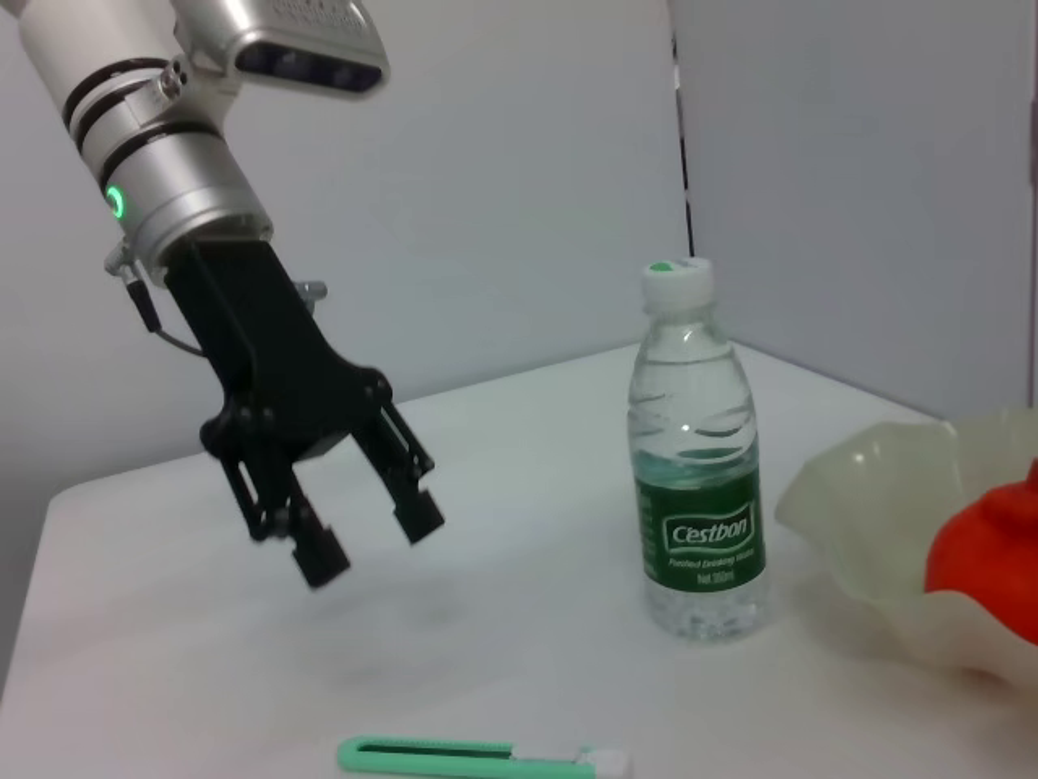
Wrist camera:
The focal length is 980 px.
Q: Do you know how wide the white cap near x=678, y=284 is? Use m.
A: The white cap near x=678, y=284: about 0.021 m.
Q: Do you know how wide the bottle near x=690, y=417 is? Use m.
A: The bottle near x=690, y=417: about 0.058 m.
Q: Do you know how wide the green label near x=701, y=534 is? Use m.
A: The green label near x=701, y=534: about 0.055 m.
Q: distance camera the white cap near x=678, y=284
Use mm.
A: Around 427 mm.
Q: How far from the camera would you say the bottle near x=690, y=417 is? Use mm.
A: 440 mm, roughly.
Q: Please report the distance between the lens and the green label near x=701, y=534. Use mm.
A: Depth: 450 mm.
